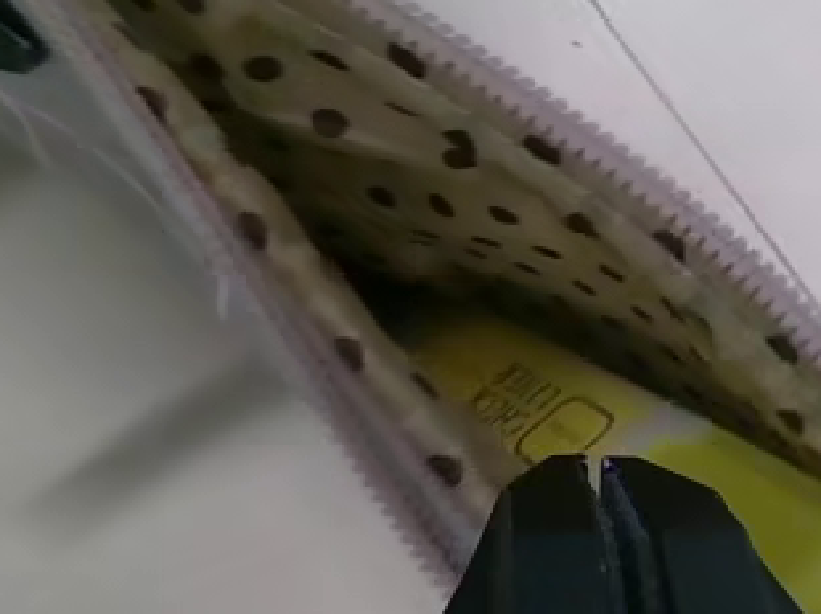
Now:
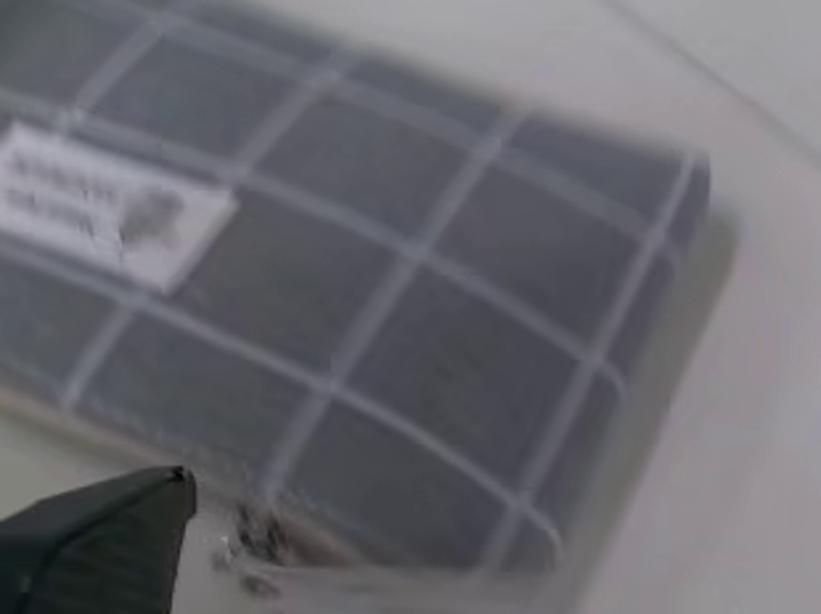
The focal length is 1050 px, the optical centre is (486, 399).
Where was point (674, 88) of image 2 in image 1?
[629, 112]
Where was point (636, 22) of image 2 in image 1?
[604, 31]
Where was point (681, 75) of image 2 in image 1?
[639, 100]
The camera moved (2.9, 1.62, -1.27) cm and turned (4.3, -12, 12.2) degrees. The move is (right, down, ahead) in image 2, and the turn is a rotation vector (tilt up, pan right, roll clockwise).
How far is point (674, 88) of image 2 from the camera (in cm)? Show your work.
Match in image 1: (629, 112)
Lens distortion: small
Without the rotation = (629, 112) rotated by (-4.3, 12, -12.2) degrees = (797, 136)
Shift in x = 797 − 674 = 123 px
Pixels from centre = 797 − 486 = 311 px
Depth = (focal length × move right − pixels from centre × move ahead) ÷ shift = (1050 × 2.9 − 311 × (-1.27)) ÷ 123 = (3045 − (-394.97)) ÷ 123 = 3439.97 ÷ 123 = 28.0 cm
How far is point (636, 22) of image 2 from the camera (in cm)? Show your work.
Match in image 1: (604, 31)
Lens distortion: small
Without the rotation = (604, 31) rotated by (-4.3, 12, -12.2) degrees = (753, 65)
Shift in x = 753 − 636 = 117 px
Pixels from centre = 753 − 486 = 267 px
Depth = (focal length × move right − pixels from centre × move ahead) ÷ shift = (1050 × 2.9 − 267 × (-1.27)) ÷ 117 = (3045 − (-339.09)) ÷ 117 = 3384.09 ÷ 117 = 28.9 cm
